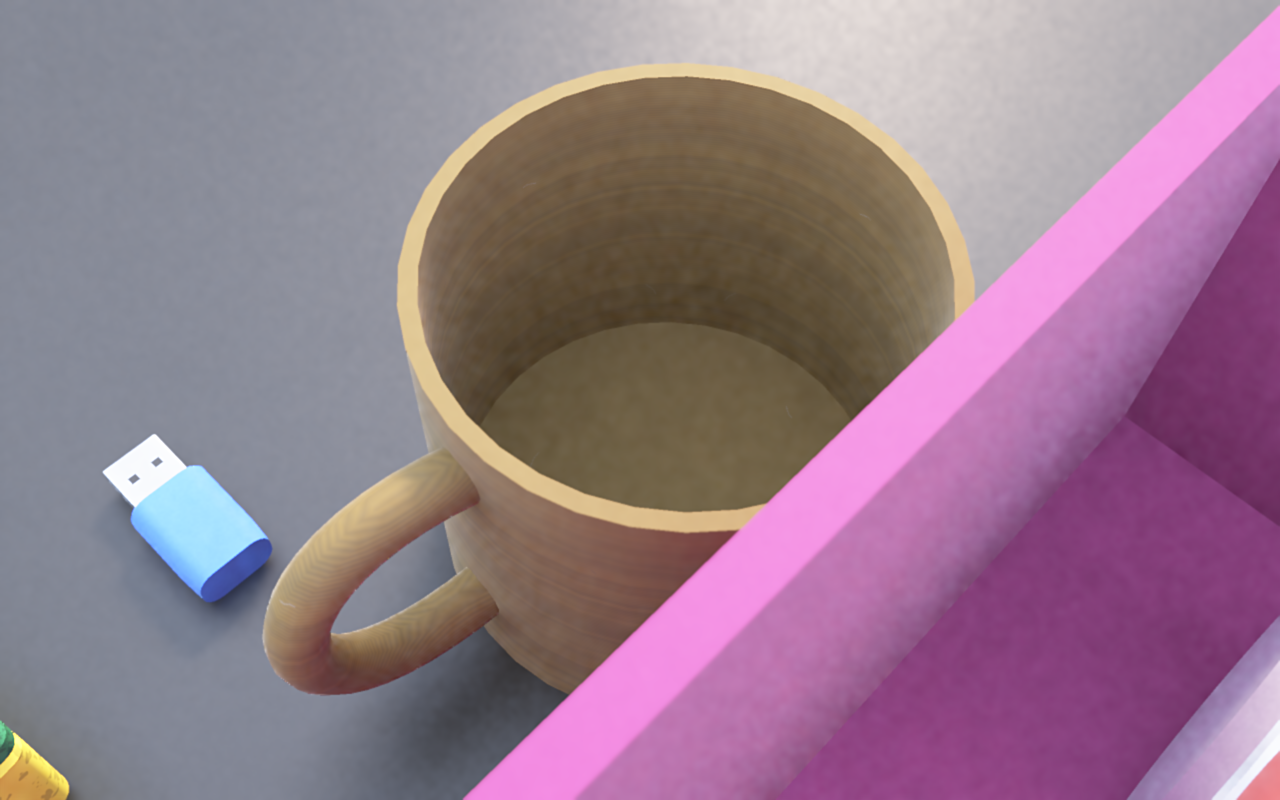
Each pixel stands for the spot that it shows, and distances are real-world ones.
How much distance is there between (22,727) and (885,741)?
15.4 centimetres

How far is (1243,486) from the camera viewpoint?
0.903 feet

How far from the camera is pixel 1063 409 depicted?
0.213m

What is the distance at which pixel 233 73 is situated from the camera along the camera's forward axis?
0.337 meters

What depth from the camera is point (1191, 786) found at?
186mm

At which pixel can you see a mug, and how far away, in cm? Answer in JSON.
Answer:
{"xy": [623, 359], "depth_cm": 29.1}

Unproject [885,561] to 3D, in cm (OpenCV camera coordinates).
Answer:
(3.1, 2.0, 17.6)

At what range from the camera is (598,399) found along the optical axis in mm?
286

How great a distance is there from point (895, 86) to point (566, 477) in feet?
0.435

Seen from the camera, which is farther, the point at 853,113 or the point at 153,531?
the point at 153,531

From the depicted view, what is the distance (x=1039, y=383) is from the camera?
181 mm

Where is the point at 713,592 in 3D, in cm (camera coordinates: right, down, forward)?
(0.7, 1.9, 13.9)

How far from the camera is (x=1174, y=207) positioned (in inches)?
6.88

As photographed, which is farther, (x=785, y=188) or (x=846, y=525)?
(x=785, y=188)

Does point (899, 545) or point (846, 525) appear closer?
point (846, 525)

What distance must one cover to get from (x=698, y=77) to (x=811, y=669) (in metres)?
0.103

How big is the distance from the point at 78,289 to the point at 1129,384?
0.215m

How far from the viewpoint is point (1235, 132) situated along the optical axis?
174 millimetres
